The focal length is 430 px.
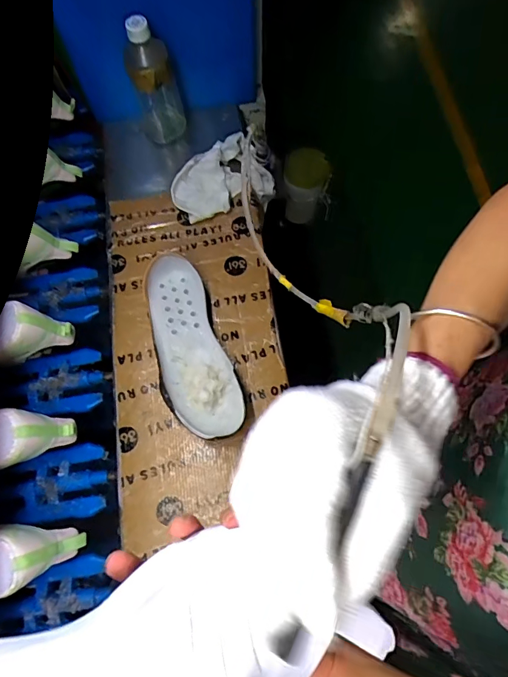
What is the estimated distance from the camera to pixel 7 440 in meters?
0.50

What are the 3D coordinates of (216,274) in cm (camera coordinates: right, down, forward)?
(-5.5, -9.4, 63.6)

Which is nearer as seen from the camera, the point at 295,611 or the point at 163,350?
the point at 295,611

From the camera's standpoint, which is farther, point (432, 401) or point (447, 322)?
point (447, 322)

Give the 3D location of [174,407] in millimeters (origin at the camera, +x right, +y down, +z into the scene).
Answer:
(-102, 88, 554)

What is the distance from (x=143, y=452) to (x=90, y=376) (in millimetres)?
140

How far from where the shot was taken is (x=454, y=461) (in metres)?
0.35

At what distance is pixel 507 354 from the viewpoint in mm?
363

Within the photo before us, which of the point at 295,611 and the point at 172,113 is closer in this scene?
the point at 295,611

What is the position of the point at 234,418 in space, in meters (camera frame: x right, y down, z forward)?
(-0.024, 0.099, 0.535)

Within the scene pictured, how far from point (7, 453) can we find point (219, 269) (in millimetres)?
358

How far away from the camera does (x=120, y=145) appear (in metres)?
0.68

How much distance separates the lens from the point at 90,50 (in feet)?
2.00

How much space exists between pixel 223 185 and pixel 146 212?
12.2 cm

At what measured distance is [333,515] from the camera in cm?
18.8

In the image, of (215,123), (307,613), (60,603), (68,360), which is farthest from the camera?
(215,123)

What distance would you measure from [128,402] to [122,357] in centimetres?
6.3

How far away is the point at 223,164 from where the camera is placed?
2.250 ft

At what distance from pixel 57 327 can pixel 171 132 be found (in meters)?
0.35

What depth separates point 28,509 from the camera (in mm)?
561

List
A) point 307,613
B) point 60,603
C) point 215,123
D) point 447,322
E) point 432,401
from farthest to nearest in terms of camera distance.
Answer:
point 215,123 → point 60,603 → point 447,322 → point 432,401 → point 307,613

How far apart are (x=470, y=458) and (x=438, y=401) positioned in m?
0.13

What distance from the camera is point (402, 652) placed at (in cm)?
55.4
